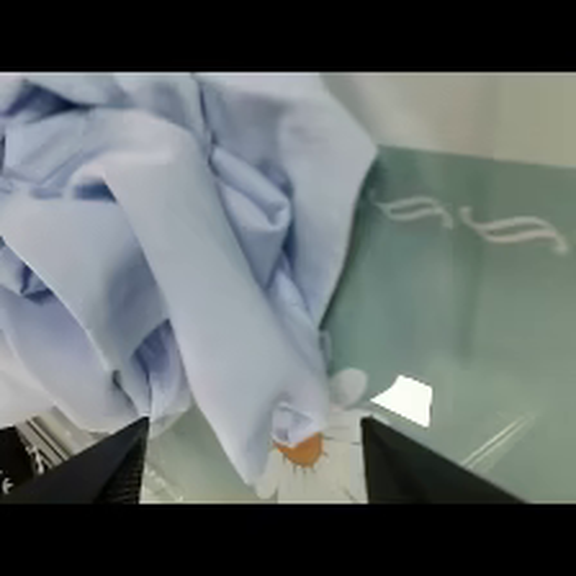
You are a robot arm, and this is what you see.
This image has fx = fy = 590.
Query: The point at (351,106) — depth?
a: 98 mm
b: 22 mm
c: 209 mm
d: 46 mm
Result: c: 209 mm
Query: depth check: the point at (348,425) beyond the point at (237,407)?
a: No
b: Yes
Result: b: Yes
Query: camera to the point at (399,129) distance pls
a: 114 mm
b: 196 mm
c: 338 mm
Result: b: 196 mm
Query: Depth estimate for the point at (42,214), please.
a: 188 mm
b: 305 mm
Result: a: 188 mm
